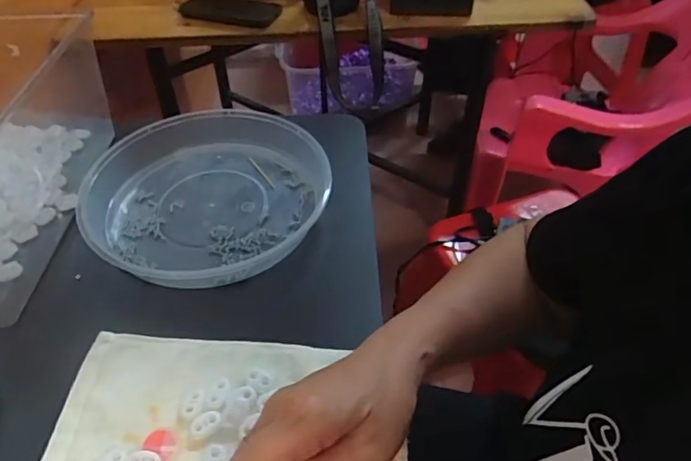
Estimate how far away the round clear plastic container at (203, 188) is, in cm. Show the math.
Edges: (78, 198), (329, 198)
Actual size ≈ 24.7 cm
Size in pixels = 329 - 78 = 251 px
Focal length ≈ 530 px
Distance = focal length * actual size / size in pixels = 530 * 24.7 / 251 = 52.2 cm
